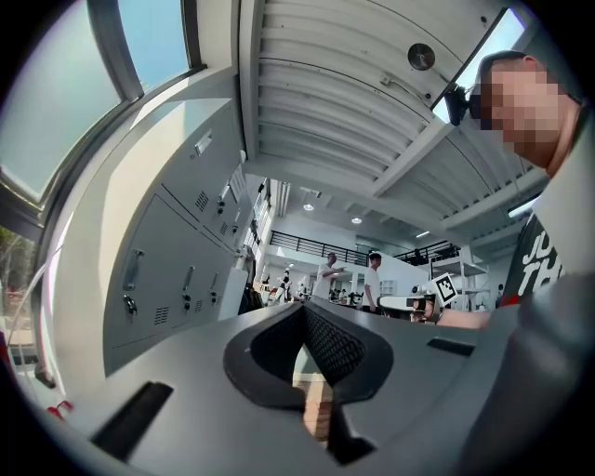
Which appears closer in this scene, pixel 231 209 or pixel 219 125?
pixel 219 125

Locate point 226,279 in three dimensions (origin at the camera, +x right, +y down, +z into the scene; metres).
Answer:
(-0.538, 0.324, 0.971)

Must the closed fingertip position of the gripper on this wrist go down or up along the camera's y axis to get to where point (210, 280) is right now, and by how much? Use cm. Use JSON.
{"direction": "down", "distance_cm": 19.8}

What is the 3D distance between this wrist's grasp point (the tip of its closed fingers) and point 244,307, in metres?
1.71

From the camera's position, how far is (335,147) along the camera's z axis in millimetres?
1591

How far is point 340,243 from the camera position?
4.49 m

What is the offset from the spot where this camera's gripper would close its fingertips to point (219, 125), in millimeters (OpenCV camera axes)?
(-308, -481, 308)

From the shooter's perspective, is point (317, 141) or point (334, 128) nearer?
point (334, 128)

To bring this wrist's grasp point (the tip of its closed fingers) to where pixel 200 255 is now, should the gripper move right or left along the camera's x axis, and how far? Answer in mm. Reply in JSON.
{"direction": "left", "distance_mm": 452}

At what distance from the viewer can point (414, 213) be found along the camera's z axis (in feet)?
6.62

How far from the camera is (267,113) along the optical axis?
4.288 ft

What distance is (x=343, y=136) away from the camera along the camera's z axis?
1.41 metres

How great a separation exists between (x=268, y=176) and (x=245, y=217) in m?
1.10

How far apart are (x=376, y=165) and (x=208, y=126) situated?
1.99m

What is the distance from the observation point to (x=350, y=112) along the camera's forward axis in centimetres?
113.8

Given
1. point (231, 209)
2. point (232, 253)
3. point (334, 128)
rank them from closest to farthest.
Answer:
point (231, 209) < point (232, 253) < point (334, 128)

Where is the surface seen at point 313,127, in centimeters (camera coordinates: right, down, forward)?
(17.9, -125.0, 138.9)

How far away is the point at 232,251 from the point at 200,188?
0.64 m

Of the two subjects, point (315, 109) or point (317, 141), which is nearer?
point (315, 109)

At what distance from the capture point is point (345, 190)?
1900 millimetres

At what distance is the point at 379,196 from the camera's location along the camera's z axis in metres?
1.97

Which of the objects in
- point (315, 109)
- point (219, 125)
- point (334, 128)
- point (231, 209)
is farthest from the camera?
point (334, 128)

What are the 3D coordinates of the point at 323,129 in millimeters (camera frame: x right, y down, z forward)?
(297, -1232, 1392)

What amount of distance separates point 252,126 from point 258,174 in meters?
0.70

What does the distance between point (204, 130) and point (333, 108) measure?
140.9 centimetres

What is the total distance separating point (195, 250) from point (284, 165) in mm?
1697

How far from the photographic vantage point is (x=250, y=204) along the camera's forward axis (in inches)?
45.53
